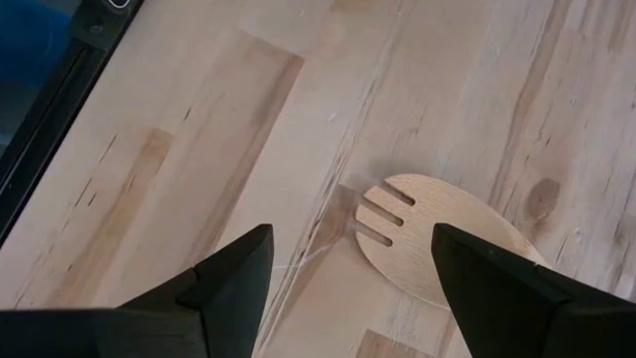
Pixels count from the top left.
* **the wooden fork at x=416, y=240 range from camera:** 18 cm
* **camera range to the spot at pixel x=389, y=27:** 19 cm
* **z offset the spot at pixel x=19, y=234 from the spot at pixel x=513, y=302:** 10 cm
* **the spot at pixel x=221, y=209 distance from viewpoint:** 18 cm
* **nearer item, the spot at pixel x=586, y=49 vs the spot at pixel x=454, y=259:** the spot at pixel x=454, y=259
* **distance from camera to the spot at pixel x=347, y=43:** 19 cm
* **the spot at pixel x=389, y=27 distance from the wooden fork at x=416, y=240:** 12 cm
